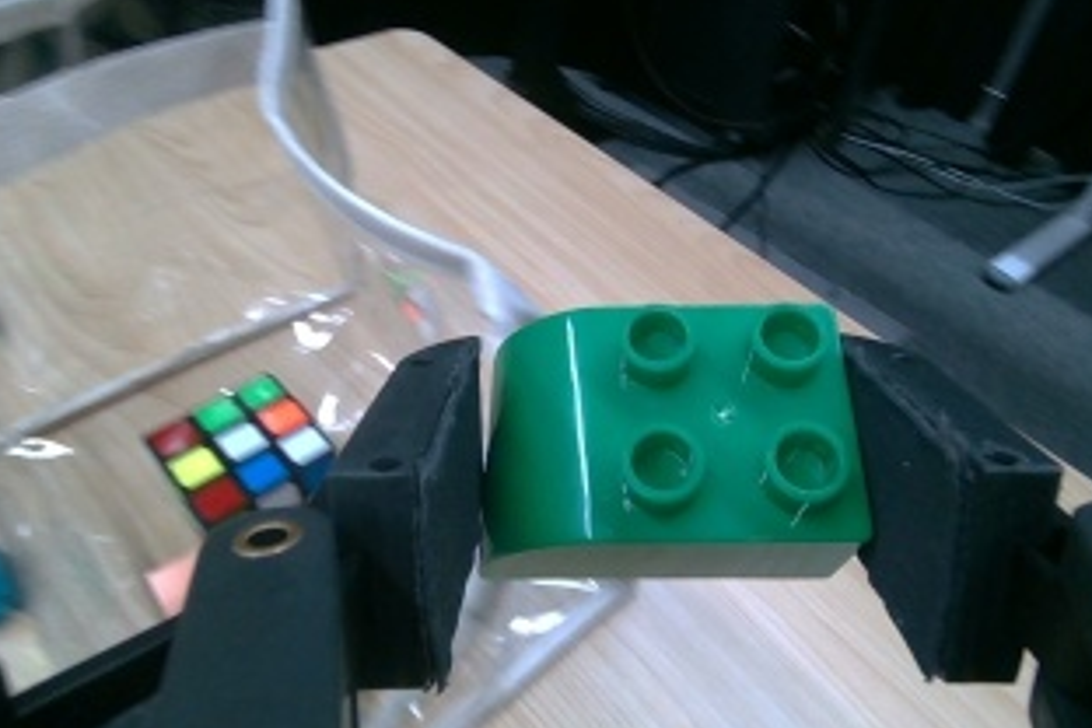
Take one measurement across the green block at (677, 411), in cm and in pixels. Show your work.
Physical span ≈ 3.2 cm
Endpoints: (677, 309), (677, 575)
Span in the image = 575 − 309 = 266 px
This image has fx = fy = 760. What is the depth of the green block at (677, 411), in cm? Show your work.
Distance from the camera = focal length × physical span / span in the image = 760 × 3.2 / 266 = 9.1 cm
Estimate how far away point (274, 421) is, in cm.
31.1
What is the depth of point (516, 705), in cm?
29.8
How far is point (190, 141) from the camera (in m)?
0.546
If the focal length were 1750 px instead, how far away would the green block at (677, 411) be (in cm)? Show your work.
Distance from the camera = focal length × physical span / span in the image = 1750 × 3.2 / 266 = 21.1 cm
